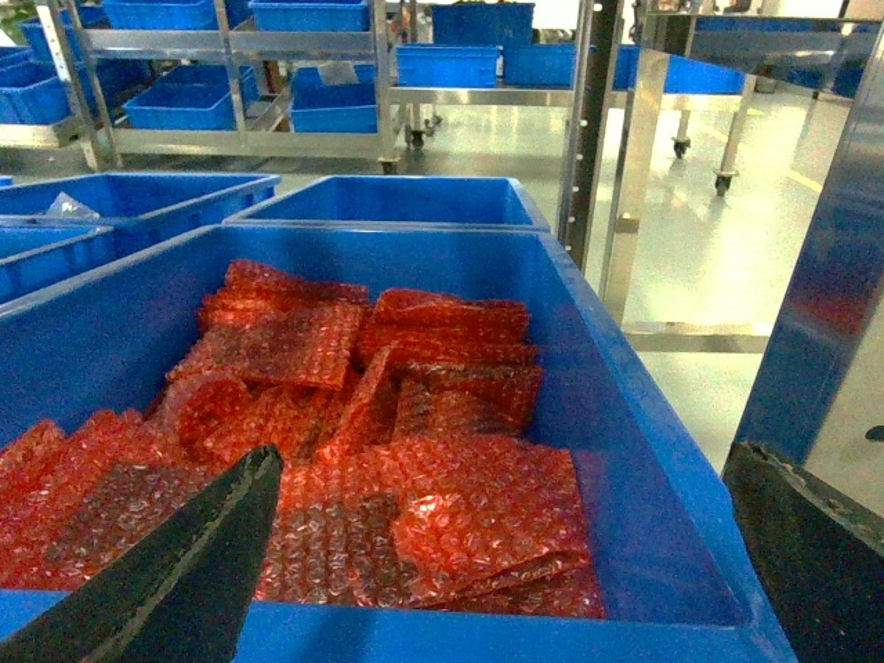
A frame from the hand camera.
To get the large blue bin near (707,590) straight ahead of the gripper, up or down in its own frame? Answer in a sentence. Shift down.
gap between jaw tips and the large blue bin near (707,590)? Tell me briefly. approx 89 mm
